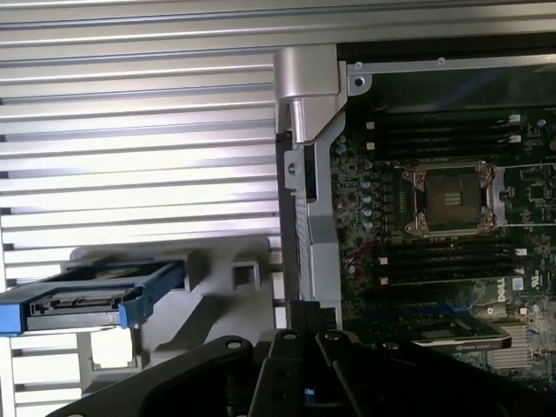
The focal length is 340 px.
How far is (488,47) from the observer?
0.667ft

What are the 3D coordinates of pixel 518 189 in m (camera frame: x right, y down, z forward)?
(0.252, -0.024, 0.357)

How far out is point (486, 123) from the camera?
1.151 ft

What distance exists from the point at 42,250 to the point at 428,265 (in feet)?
1.373

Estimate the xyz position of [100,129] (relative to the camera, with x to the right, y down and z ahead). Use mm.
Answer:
(-195, -91, 373)

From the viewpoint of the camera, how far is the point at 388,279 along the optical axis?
0.344 meters

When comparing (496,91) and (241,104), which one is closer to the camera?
(496,91)

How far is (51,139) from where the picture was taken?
0.374m

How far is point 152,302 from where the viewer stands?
252 mm

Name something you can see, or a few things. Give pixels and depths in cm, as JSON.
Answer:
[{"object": "disk", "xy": [76, 301], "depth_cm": 22.9}]

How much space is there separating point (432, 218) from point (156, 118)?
1.024ft

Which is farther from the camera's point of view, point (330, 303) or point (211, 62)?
point (211, 62)

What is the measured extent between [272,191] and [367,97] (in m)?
0.140

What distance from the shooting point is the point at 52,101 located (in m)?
0.373

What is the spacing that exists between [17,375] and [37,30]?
38.3 centimetres

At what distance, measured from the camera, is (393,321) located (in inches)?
13.13

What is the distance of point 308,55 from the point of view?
0.202 metres

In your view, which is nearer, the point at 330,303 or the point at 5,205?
the point at 330,303
